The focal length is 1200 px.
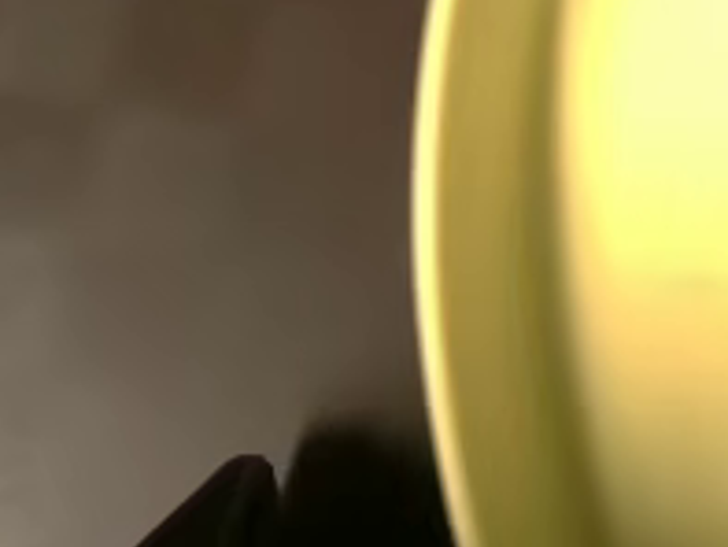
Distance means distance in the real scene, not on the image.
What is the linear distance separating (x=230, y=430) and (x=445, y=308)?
0.027 metres

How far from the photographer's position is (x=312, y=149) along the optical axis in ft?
0.356

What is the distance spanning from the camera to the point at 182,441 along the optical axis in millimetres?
107

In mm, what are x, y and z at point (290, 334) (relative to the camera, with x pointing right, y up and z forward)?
(-6, -5, 107)

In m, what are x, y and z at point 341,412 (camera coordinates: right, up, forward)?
(-0.002, -0.012, 0.106)

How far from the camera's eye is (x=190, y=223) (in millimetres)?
108

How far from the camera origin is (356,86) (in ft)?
0.357

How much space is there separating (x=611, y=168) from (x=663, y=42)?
12 millimetres

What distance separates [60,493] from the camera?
107 mm

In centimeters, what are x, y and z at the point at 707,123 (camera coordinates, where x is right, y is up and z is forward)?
(2.9, 1.3, 9.8)

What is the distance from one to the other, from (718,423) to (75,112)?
0.204ft

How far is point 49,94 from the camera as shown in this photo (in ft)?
0.363

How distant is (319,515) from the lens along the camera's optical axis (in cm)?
10.5

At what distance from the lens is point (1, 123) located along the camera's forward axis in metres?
0.111

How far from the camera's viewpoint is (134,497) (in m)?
0.106
